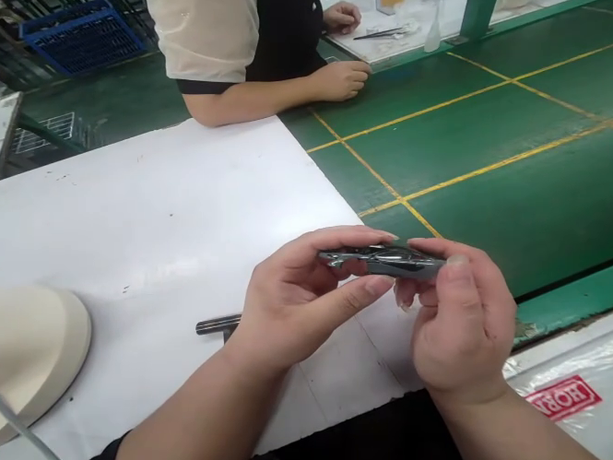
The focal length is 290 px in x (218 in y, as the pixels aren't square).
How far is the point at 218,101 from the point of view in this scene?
0.495 metres

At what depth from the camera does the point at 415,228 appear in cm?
36.8

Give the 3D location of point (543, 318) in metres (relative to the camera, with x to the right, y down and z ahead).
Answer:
(0.240, 0.119, 0.277)

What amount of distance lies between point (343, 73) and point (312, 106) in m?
0.097

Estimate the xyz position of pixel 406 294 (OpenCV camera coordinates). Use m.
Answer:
(0.085, 0.072, 0.240)

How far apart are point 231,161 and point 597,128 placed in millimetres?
568

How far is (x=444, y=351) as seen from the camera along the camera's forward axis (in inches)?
7.03

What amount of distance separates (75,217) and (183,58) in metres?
0.372

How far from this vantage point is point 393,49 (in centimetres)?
60.5

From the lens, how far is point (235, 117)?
517mm

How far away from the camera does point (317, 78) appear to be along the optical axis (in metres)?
0.501

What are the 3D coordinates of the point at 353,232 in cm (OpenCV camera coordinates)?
(3.4, 0.3, 20.0)

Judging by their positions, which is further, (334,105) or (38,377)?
(334,105)

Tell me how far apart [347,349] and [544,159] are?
418 millimetres

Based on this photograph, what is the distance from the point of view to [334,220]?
0.382 metres

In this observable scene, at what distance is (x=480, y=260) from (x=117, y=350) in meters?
0.403

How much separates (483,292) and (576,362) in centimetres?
17.5

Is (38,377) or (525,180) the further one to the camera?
(525,180)

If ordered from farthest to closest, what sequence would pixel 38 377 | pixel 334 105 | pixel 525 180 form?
pixel 334 105, pixel 525 180, pixel 38 377

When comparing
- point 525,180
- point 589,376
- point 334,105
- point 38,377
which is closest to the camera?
point 589,376

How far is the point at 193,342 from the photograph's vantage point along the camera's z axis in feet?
1.119

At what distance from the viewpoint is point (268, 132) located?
52.3 centimetres
